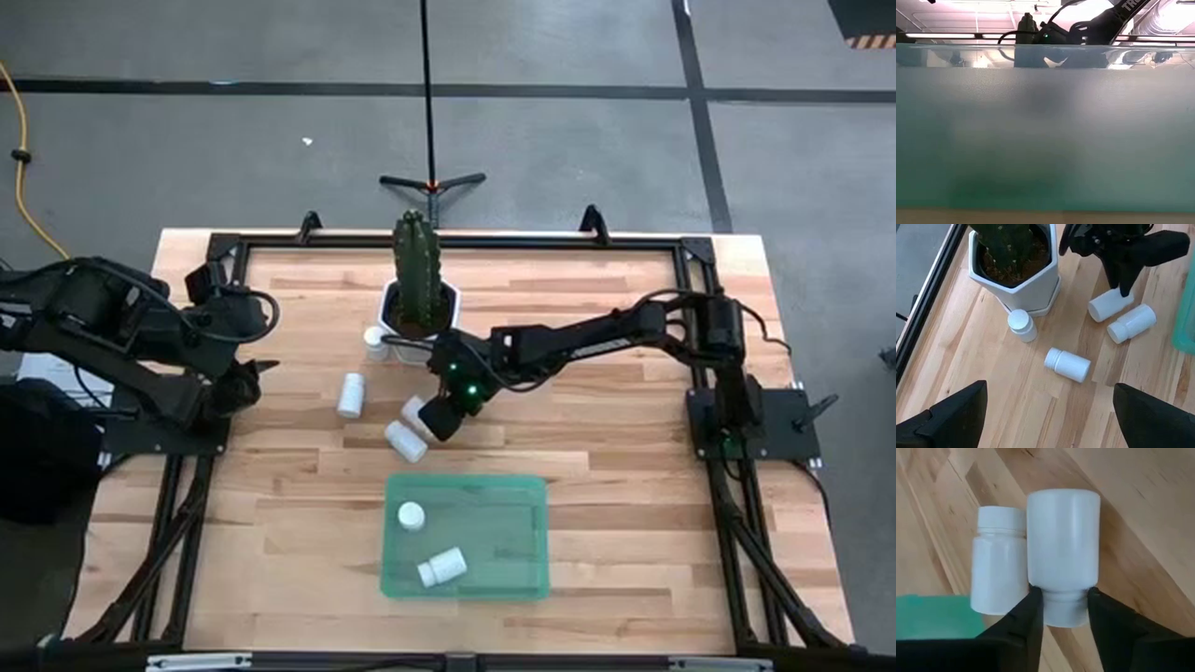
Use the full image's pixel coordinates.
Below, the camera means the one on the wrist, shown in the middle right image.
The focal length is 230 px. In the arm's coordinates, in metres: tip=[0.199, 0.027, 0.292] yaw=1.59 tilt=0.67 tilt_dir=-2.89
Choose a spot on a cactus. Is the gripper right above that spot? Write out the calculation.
Cactus: at (1014, 267)
Going straight down, the gripper lands at: (1072, 417)
Gap right in the image ≈ -0.065 m
Gap up in the image ≈ 0.200 m
Image right, in the arm's axes = (cos(yaw), sin(yaw)) = (cos(1.59), sin(1.59)) = (-0.019, 1.000)
Image up, in the arm's axes = (-sin(yaw), cos(yaw)) = (-1.000, -0.019)
Move = gap right · image right + gap up · image up = -0.065 · (-0.019, 1.000) + 0.200 · (-1.000, -0.019) = (-0.199, -0.069) m
Target = tip + move = (0.199, 0.027) + (-0.199, -0.069) = (0.000, -0.042) m
Length of the move = √((-0.199)² + (-0.069)²) = 0.211 m
Lined up (within 0.02 m)? 0.211 ≥ 0.02, so no
